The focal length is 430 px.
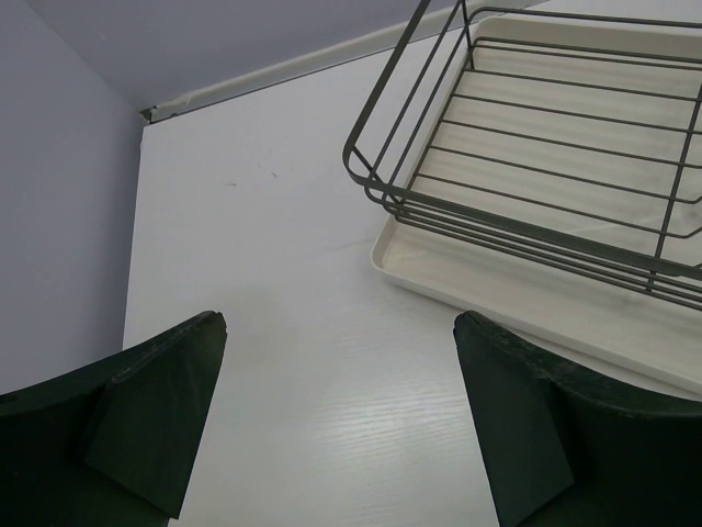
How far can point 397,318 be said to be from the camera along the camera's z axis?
37.6cm

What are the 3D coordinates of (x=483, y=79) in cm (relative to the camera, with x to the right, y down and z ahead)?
(12.4, -18.3, 41.0)

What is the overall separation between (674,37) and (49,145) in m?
0.60

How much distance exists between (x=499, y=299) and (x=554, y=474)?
27.4 centimetres

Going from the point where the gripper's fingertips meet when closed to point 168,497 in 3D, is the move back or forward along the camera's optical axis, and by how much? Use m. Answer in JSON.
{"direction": "back", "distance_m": 0.043}

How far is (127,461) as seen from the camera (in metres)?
0.09

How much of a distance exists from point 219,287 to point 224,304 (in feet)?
0.07

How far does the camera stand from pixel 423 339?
1.194 ft

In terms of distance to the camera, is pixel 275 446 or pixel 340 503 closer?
pixel 340 503

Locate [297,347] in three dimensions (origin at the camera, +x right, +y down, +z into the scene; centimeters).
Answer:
(-5.1, 7.1, 39.1)

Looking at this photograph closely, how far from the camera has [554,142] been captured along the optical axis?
1.207 feet

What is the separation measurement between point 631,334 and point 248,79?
516 mm

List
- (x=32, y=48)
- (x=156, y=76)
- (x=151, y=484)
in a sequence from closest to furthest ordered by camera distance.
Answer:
(x=151, y=484), (x=32, y=48), (x=156, y=76)

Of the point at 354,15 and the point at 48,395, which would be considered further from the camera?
the point at 354,15

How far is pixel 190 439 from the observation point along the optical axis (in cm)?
12.0

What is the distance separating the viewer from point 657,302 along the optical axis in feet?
1.02

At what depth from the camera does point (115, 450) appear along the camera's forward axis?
84 mm

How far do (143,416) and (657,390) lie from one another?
0.34 m

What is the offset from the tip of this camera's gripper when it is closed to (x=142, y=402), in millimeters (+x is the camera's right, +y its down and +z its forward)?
(-41, 13, -56)

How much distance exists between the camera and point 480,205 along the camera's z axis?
0.36m

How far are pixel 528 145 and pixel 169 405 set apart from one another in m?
0.36

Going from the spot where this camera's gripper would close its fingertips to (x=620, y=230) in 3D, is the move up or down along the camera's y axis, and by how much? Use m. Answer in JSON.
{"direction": "up", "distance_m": 0.047}

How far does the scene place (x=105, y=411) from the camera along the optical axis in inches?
3.16

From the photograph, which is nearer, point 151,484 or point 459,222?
point 151,484

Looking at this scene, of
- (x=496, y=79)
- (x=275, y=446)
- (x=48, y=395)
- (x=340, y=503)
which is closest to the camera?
(x=48, y=395)

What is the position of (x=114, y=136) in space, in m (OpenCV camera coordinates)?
(-0.305, -0.169, 0.542)

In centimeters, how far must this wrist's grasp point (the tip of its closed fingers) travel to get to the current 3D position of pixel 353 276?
25.4
